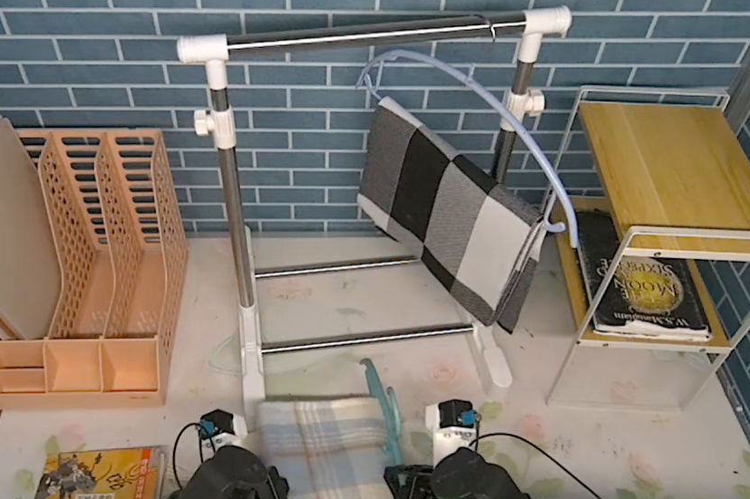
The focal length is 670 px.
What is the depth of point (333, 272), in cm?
115.4
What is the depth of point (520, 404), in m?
1.019
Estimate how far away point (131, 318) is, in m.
1.108
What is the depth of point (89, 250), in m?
1.154
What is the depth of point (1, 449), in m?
0.965
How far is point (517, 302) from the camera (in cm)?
94.1
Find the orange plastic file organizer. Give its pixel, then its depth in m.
(117, 270), 1.042 m
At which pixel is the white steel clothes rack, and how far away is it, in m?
(250, 343), 1.032 m
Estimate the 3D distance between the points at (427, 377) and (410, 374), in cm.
2.7
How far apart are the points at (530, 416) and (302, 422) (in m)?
0.351
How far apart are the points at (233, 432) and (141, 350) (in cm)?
29.3
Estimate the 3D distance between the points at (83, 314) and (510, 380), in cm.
69.8
